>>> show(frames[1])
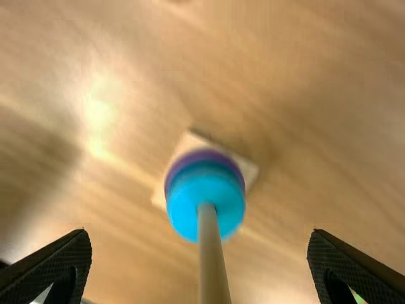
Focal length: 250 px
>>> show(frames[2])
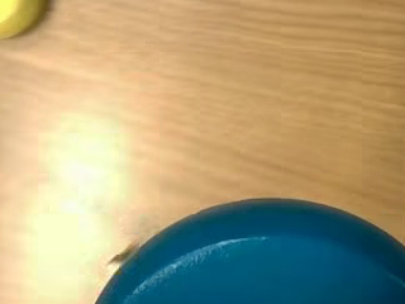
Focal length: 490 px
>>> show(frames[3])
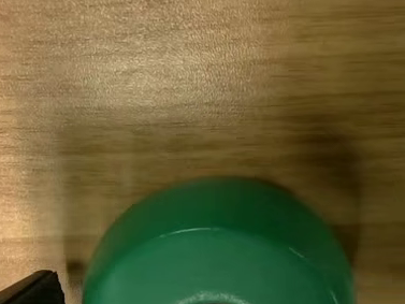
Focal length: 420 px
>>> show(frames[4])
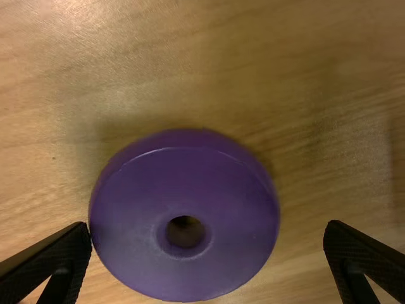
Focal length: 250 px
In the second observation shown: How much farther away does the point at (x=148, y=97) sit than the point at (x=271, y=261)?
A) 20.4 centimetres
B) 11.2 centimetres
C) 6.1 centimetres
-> A) 20.4 centimetres
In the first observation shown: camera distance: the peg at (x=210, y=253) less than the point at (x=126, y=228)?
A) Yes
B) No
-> A) Yes
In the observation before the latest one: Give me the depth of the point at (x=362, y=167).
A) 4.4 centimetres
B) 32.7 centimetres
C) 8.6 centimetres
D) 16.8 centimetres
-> C) 8.6 centimetres
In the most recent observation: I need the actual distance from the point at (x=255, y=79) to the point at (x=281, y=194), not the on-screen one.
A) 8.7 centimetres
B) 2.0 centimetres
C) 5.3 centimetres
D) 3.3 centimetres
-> C) 5.3 centimetres
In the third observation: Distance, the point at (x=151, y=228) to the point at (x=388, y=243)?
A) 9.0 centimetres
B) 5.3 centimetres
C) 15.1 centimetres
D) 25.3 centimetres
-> B) 5.3 centimetres
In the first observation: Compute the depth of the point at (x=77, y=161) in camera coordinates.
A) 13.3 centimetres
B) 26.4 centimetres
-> B) 26.4 centimetres
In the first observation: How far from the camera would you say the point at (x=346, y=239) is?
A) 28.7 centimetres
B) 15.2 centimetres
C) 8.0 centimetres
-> A) 28.7 centimetres
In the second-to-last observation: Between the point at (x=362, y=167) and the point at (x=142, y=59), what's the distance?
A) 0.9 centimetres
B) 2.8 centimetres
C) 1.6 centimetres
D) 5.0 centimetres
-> D) 5.0 centimetres
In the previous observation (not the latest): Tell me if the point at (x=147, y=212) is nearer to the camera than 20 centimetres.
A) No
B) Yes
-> B) Yes
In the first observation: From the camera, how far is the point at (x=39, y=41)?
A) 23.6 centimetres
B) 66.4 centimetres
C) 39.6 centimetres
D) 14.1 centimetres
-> A) 23.6 centimetres
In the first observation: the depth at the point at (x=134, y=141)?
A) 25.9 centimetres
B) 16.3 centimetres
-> A) 25.9 centimetres
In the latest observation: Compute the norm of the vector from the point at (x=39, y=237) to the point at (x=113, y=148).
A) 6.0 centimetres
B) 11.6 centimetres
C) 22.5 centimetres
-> A) 6.0 centimetres
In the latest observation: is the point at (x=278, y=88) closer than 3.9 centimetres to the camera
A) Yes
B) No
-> B) No
